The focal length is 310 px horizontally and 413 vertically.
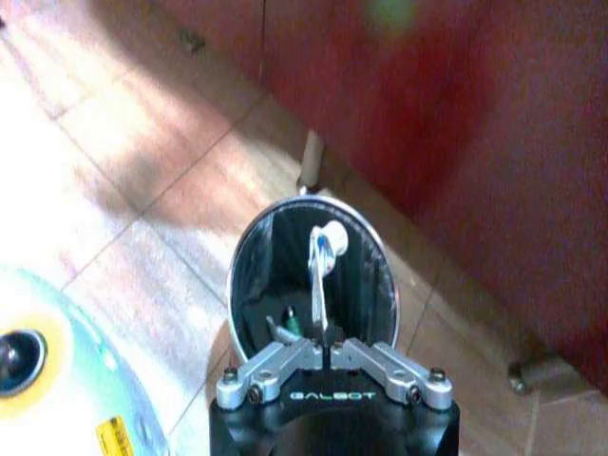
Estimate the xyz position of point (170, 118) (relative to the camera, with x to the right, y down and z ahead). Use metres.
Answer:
(-0.378, -0.241, 0.860)

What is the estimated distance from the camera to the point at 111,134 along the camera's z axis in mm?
806

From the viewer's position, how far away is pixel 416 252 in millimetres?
788

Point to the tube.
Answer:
(321,270)

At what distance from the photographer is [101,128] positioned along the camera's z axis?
2.647 feet

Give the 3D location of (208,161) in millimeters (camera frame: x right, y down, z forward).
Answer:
(-262, -146, 827)

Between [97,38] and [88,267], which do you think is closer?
[88,267]

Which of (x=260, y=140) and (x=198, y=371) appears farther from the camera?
(x=260, y=140)

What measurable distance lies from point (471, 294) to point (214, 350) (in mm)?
615

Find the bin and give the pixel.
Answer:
[250, 275]

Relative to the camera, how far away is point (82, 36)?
91.6 cm

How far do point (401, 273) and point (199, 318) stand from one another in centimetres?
47.8

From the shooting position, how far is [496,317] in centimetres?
74.8

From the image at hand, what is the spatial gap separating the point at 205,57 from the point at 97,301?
0.630 m

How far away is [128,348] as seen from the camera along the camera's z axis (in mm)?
619

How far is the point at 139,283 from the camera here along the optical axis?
0.672 meters

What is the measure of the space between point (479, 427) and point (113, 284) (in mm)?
802

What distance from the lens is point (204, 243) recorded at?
0.733m
